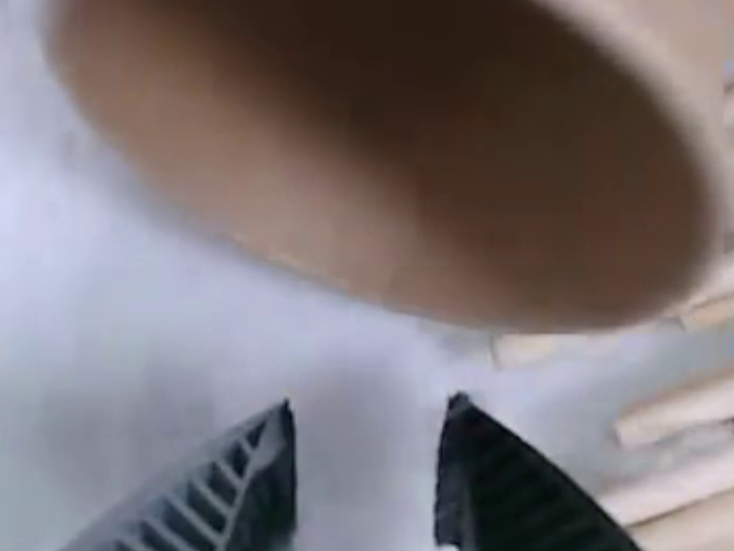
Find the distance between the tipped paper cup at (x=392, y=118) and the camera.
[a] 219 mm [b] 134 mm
b
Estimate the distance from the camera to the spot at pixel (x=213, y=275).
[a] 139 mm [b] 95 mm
a
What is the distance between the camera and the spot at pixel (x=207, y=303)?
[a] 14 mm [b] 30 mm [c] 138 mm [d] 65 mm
c
